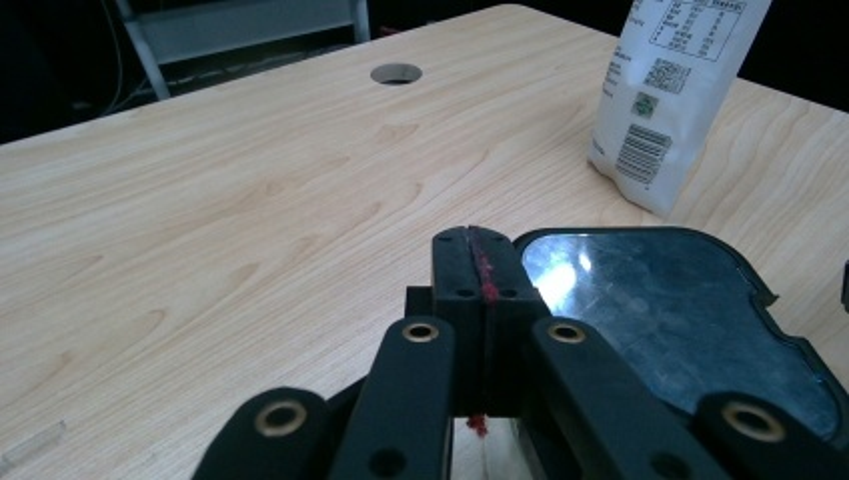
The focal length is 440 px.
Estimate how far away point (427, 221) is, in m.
0.269
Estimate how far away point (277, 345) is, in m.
0.208
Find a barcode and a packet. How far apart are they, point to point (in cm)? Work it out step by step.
Barcode: at (647, 145), depth ≈ 25.7 cm
Packet: at (685, 41), depth ≈ 22.8 cm
Gap across the image ≈ 4.9 cm
Depth gap = 25.7 − 22.8 = 2.9 cm
Distance = √(gap across the image² + depth gap²) = √(4.9² + 2.9²) = 5.7 cm
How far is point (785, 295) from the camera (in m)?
0.228
